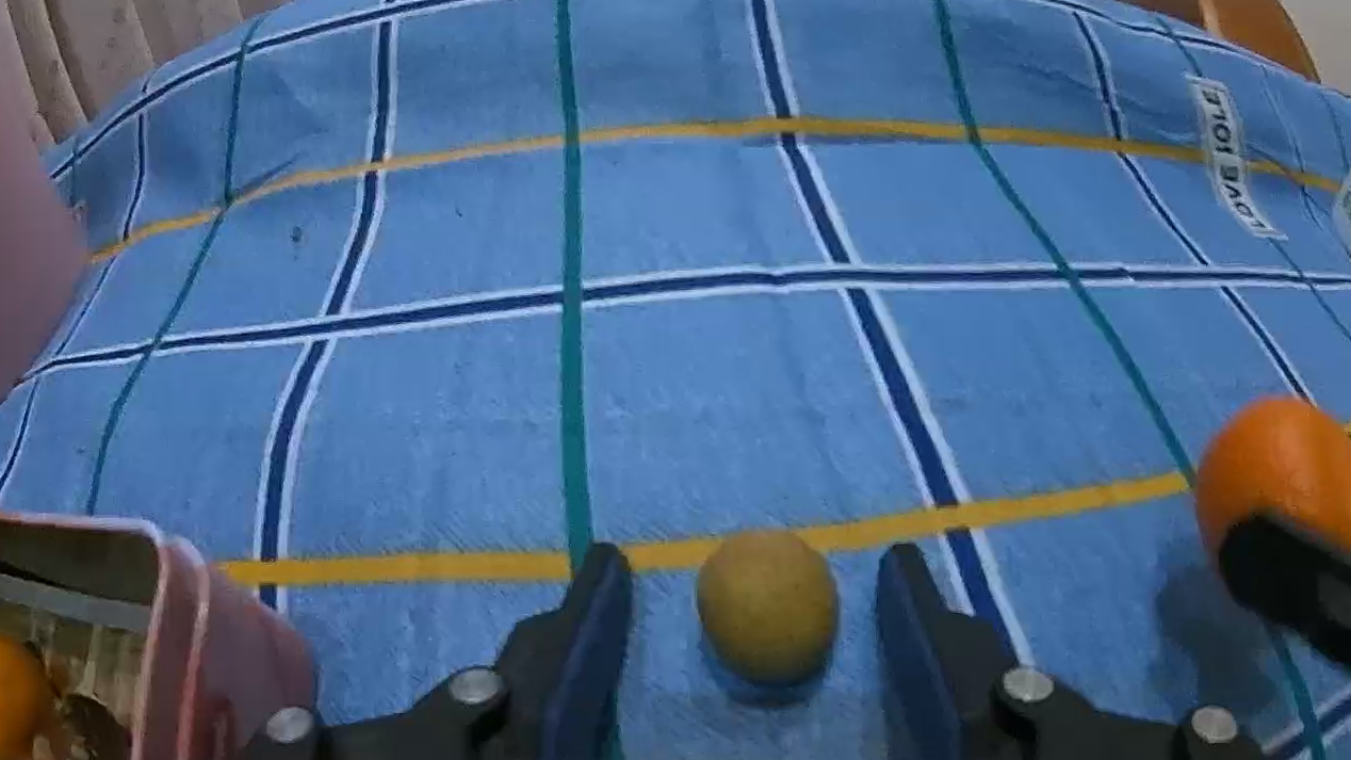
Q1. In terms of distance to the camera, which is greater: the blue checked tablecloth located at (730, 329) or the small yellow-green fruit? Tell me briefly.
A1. Farther: the blue checked tablecloth

